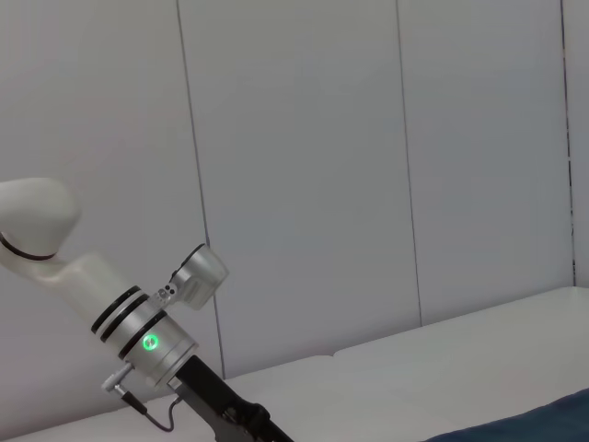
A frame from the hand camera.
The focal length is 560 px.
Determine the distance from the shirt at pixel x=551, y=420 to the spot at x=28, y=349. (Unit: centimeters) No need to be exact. Best guess: 66 centimeters.
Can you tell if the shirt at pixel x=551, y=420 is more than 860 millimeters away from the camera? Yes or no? no
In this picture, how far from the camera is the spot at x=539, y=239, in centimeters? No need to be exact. 109 centimeters.
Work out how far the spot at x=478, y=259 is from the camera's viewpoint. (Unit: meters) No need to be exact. 1.04 meters from the camera.
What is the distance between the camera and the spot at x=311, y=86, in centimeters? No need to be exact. The depth is 88 centimeters.
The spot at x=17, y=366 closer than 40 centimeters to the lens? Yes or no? no
